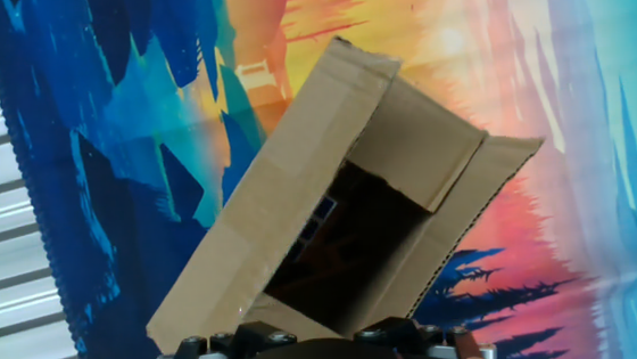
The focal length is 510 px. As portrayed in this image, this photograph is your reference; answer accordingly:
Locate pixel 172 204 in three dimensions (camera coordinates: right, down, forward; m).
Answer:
(-0.126, 0.022, 0.446)

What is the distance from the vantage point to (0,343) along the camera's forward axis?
0.45 metres

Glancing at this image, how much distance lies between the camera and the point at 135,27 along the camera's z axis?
44.2 centimetres

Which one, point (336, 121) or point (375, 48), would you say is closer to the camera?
point (336, 121)

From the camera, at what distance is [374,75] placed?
0.28 metres

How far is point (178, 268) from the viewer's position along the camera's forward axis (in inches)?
17.59

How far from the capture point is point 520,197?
44.4 cm

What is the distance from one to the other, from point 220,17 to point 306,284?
235 mm

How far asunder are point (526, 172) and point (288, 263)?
0.22 metres

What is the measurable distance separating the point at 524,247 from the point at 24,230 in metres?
0.43

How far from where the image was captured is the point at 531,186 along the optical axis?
1.457 ft

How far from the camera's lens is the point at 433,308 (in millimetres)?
446

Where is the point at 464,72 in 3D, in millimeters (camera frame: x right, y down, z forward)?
(125, -92, 442)

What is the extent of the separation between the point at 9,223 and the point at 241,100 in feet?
0.74

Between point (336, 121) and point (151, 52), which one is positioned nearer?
point (336, 121)

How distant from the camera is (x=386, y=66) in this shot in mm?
273

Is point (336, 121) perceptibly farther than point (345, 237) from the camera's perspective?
No

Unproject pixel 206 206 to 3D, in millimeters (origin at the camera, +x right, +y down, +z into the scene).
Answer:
(-97, 24, 446)

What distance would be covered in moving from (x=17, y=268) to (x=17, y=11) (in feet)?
0.71

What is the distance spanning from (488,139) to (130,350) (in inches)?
13.67

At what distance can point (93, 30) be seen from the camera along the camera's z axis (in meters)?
0.44
